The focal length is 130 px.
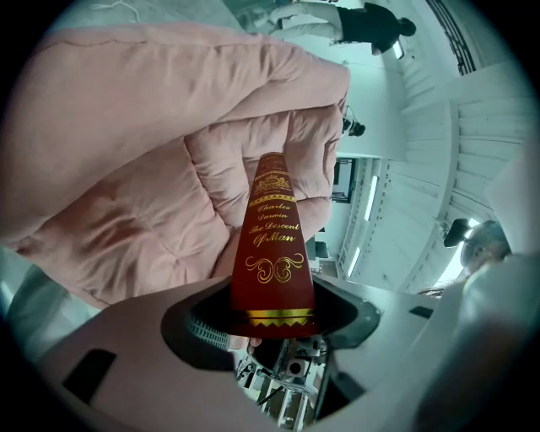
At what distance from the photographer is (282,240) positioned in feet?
0.322

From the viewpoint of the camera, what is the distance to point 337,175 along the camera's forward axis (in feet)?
14.273

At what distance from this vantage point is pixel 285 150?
15.36 inches

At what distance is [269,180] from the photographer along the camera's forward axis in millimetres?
134

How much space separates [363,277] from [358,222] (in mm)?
1766

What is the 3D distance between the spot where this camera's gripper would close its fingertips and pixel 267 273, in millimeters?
29

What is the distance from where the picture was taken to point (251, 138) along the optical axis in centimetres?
31.1

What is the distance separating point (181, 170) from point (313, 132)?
1.220 feet

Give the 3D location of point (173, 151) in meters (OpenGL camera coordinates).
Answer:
(-0.208, 0.133, -0.214)

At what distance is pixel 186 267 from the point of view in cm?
28.8

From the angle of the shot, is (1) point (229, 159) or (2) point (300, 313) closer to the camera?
(2) point (300, 313)

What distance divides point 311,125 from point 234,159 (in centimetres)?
24.9

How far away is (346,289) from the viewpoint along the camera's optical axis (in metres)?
0.071

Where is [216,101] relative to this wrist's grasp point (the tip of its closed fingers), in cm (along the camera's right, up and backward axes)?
(-9.1, 22.2, -3.4)

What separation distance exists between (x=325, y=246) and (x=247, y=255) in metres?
2.948

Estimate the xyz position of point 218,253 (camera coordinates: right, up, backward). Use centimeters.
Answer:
(-16.9, -12.3, -37.4)

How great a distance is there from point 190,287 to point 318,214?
1.784ft

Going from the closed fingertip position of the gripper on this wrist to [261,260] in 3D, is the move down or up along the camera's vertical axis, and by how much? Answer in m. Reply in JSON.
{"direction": "up", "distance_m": 0.019}

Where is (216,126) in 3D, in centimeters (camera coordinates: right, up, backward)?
(-13.2, 20.9, -25.6)

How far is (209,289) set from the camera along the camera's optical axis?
0.243 feet

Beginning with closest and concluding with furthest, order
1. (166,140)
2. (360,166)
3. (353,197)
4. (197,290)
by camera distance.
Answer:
(197,290) < (166,140) < (360,166) < (353,197)

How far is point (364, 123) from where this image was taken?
5.727ft

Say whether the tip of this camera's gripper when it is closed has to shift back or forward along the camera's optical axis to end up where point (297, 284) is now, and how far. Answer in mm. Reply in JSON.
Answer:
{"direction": "back", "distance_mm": 28}

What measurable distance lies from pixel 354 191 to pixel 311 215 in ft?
14.799

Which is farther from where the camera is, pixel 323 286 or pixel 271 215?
pixel 271 215

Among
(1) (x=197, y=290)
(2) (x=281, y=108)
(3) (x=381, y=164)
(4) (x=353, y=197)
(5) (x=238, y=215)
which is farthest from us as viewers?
(4) (x=353, y=197)
